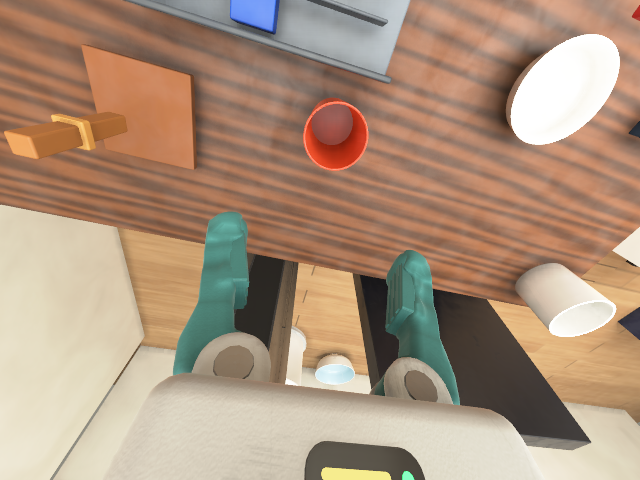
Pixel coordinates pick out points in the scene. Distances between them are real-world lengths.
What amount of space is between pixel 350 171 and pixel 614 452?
379.5 cm

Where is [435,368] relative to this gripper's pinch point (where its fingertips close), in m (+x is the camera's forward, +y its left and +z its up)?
(-0.048, -0.034, -0.035)

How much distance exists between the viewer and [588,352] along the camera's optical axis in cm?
199.9

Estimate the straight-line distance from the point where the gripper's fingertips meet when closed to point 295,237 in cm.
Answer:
32.7

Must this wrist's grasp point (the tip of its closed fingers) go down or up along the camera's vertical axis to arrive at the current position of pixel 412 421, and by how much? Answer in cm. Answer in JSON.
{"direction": "down", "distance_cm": 2.9}

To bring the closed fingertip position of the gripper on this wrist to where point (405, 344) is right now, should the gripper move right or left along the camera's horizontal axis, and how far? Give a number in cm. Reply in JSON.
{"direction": "right", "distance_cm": 2.9}

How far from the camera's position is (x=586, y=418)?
242.1cm

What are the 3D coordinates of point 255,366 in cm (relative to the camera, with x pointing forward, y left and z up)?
(6.0, 1.6, -3.1)

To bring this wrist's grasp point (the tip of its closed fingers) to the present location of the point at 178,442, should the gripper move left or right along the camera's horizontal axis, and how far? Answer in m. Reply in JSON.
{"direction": "left", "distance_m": 0.021}

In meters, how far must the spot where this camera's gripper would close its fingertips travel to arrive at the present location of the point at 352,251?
0.348

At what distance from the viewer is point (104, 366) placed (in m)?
1.455

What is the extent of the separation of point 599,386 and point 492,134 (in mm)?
3499

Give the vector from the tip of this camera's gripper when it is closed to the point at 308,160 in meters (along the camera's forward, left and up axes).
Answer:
(0.244, 0.018, 0.124)

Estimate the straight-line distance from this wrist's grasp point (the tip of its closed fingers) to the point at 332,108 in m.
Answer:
0.265

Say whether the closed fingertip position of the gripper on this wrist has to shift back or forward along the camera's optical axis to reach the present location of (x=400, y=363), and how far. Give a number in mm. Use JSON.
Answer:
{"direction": "back", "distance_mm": 52}

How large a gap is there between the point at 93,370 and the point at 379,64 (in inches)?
77.23

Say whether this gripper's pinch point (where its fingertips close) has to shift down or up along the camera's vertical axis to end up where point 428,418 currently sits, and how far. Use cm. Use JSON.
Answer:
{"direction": "down", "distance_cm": 2.9}

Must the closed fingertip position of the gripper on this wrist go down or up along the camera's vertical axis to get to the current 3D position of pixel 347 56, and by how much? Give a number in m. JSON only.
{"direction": "up", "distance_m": 0.198}

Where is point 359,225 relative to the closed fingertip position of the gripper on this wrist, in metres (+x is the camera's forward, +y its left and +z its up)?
(0.309, -0.069, 0.030)

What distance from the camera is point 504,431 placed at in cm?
4.7
